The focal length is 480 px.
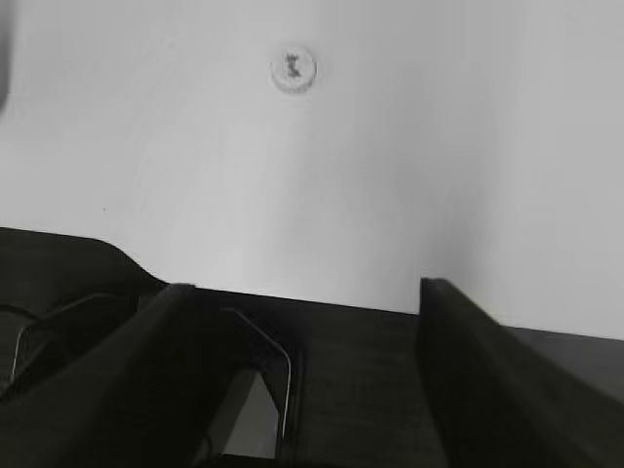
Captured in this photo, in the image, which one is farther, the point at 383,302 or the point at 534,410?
the point at 383,302

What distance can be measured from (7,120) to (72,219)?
7.9 cm

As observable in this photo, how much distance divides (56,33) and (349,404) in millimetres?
994

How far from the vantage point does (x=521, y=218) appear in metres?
0.317

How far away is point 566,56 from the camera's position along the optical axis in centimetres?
31.4

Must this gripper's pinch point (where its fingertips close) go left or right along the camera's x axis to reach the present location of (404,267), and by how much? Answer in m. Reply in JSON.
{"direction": "right", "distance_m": 0.061}

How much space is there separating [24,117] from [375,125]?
233 millimetres

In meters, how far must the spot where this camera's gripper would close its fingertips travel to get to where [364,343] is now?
1.027

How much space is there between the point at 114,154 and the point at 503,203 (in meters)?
0.259

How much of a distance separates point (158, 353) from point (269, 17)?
27.3 cm

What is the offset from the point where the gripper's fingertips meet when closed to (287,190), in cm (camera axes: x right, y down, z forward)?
(-1.7, -4.2, 19.7)

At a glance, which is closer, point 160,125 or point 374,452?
point 160,125

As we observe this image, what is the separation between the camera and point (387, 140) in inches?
12.48

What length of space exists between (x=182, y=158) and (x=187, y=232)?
4.9 centimetres

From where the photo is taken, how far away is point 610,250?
1.038 feet

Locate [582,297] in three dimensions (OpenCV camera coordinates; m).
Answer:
(0.176, 0.054, 0.317)

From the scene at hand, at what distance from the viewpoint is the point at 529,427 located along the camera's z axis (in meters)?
0.065

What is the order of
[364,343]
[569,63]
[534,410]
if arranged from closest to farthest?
[534,410]
[569,63]
[364,343]

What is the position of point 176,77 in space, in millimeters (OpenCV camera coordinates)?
(-91, -92, 318)

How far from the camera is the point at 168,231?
1.050 ft

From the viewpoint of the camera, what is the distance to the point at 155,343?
90mm

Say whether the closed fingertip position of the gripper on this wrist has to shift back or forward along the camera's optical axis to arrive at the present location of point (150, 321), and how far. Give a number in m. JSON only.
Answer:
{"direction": "back", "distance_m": 0.026}

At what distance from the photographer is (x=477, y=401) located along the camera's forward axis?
0.085m

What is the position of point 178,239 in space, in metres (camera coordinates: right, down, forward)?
(-0.090, 0.016, 0.320)

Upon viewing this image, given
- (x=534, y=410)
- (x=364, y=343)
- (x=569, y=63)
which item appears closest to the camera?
(x=534, y=410)

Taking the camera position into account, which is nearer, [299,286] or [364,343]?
[299,286]

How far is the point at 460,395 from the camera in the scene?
0.094 meters
